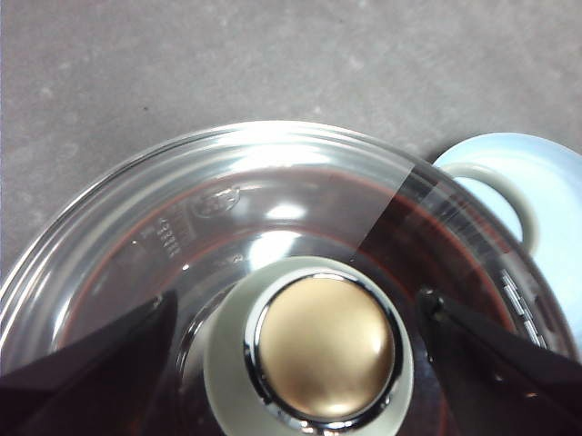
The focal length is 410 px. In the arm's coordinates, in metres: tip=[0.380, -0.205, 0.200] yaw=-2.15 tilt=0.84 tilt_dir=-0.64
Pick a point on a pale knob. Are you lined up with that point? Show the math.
Pale knob: pixel (326, 341)
Where the gripper would land if it went straight down: (297, 301)
Offset right in the image ≈ 0.008 m
Offset up in the image ≈ -0.014 m
Image right, in the arm's axes = (cos(yaw), sin(yaw)) = (cos(-2.15), sin(-2.15)) = (-0.547, -0.837)
Image up, in the arm's axes = (-sin(yaw), cos(yaw)) = (0.837, -0.547)
Move = offset right × image right + offset up × image up = 0.008 × (-0.547, -0.837) + (-0.014) × (0.837, -0.547) = (-0.016, 0.001) m
Goal = tip + move = (0.380, -0.205) + (-0.016, 0.001) = (0.364, -0.204) m
Distance to move = √((-0.016)² + 0.001²) = 0.016 m
Lined up (within 0.02 m)? 0.016 < 0.02, so yes
